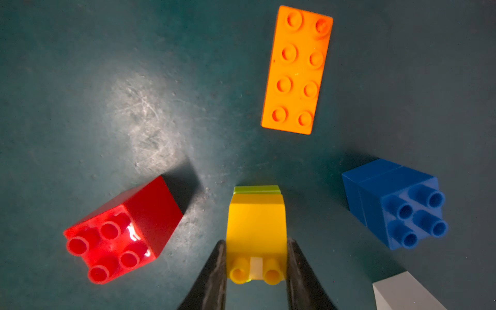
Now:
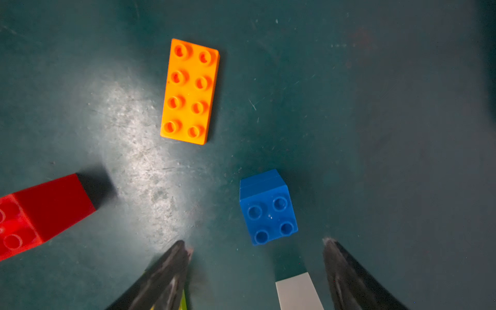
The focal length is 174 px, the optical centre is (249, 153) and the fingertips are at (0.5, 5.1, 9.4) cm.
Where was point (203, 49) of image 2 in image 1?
[318, 18]
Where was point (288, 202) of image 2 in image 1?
[443, 197]
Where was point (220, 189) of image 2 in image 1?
[318, 184]
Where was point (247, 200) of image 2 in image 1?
[393, 197]
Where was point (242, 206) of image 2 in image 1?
[380, 204]
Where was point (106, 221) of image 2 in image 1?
[197, 228]
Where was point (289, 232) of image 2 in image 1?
[441, 233]
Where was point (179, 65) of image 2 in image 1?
[289, 38]
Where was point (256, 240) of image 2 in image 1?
[403, 243]
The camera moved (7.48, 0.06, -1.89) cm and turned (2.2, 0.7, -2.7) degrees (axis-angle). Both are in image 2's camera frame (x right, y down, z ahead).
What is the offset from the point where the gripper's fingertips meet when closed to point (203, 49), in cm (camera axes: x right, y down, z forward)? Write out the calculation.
Same point in image 1: (318, 18)
Lens distortion: small
Without the rotation = (318, 18) rotated by (-2.2, -0.7, 2.7) degrees = (320, 32)
Shift in x = 320 - 203 = 117 px
Pixels from centre = 320 - 249 = 71 px
Depth = (focal length · move right - pixels from centre · move ahead) / shift = (174 · 7.48 - 71 · (-1.89)) / 117 = (1301.52 - (-134.19)) / 117 = 1435.71 / 117 = 12.3 cm
Right of the camera ≈ -3.2 cm
Down from the camera ≈ -6.9 cm
Offset = (right, down, depth) - fingertips = (-3.2, -6.9, 12.3) - (0.5, 5.1, 9.4) = (-3.7, -12.0, 2.9) cm
Would the fingertips close on that exact spot? no
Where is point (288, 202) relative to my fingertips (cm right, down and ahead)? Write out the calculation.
Same point in image 1: (443, 197)
Lens distortion: small
Without the rotation = (443, 197) rotated by (-2.2, -0.7, 2.7) degrees = (438, 213)
Shift in x = 438 - 288 = 150 px
Pixels from centre = 438 - 249 = 189 px
Depth = (focal length · move right - pixels from centre · move ahead) / shift = (174 · 7.48 - 189 · (-1.89)) / 150 = (1301.52 - (-357.21)) / 150 = 1658.73 / 150 = 11.1 cm
Right of the camera ≈ 2.5 cm
Down from the camera ≈ 2.9 cm
Offset = (right, down, depth) - fingertips = (2.5, 2.9, 11.1) - (0.5, 5.1, 9.4) = (2.0, -2.2, 1.7) cm
Would the fingertips close on that exact spot? no
